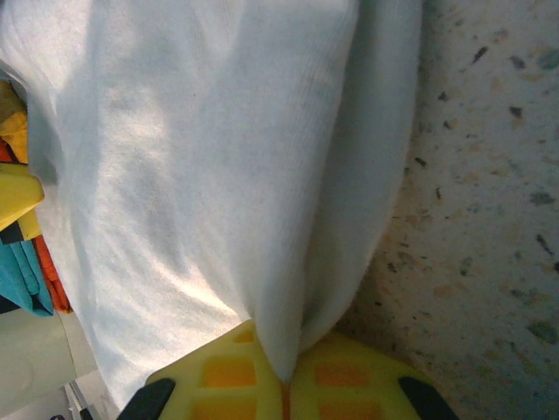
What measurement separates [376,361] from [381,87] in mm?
53

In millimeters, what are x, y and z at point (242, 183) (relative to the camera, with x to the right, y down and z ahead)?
(-9, -7, 82)

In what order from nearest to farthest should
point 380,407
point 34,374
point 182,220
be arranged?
point 380,407 → point 182,220 → point 34,374

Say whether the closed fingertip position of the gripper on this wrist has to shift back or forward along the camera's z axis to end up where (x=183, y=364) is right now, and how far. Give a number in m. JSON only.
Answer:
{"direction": "back", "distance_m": 0.025}

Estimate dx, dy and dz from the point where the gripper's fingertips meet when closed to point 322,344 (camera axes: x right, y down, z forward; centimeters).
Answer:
(0.8, -0.5, -1.7)

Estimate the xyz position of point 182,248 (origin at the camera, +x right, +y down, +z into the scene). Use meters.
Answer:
(-0.033, 0.012, 0.113)

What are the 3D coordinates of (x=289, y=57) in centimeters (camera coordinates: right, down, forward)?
(0.2, -3.0, 6.7)

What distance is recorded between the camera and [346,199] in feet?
0.232

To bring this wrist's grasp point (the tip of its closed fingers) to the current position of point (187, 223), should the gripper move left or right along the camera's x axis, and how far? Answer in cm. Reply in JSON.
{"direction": "left", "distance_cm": 3.1}

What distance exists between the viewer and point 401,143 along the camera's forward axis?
0.212ft

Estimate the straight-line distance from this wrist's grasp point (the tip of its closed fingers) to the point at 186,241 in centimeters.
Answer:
4.5

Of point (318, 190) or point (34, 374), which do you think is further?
point (34, 374)

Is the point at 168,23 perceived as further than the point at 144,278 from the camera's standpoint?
No

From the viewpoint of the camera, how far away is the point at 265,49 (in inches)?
2.79

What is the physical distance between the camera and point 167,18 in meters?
0.098

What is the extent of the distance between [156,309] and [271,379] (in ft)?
0.267

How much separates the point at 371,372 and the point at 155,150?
93 mm

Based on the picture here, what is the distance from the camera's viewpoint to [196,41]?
0.299ft

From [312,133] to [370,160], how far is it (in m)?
0.013

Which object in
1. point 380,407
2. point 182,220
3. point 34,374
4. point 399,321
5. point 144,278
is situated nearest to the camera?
point 380,407

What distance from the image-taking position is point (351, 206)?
7.1 centimetres

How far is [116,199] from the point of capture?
133 millimetres

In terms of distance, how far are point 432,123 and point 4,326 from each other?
648 mm

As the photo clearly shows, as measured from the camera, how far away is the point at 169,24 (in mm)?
98

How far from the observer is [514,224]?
2.24 inches

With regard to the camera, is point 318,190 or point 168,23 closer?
point 318,190

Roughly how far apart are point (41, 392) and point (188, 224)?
0.608 m
